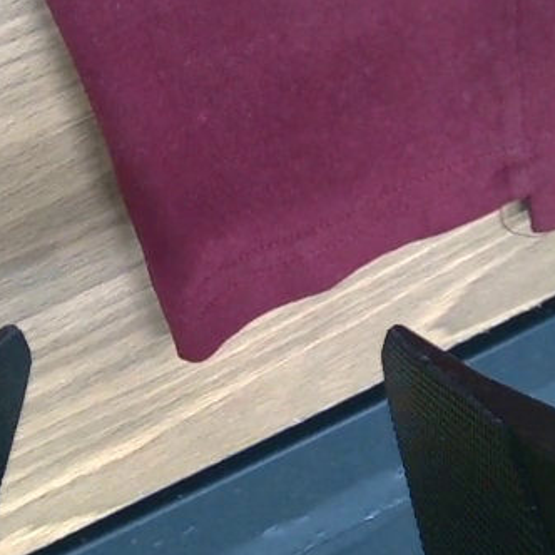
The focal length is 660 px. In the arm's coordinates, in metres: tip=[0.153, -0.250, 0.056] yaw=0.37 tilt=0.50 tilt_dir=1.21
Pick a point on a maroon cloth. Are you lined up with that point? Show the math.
Maroon cloth: pixel (341, 50)
Spot straight below the gripper: (155, 260)
Gap right in the picture ≈ 0.055 m
Gap up in the picture ≈ 0.053 m
Picture right, in the arm's axes = (cos(yaw), sin(yaw)) = (cos(0.37), sin(0.37)) = (0.932, 0.362)
Picture up, in the arm's axes = (-sin(yaw), cos(yaw)) = (-0.362, 0.932)
Move = gap right × picture right + gap up × picture up = 0.055 × (0.932, 0.362) + 0.053 × (-0.362, 0.932) = (0.032, 0.069) m
Target = tip + move = (0.153, -0.250) + (0.032, 0.069) = (0.185, -0.181) m
Distance to move = √(0.032² + 0.069²) = 0.076 m
Lined up (within 0.02 m)? 0.076 ≥ 0.02, so no
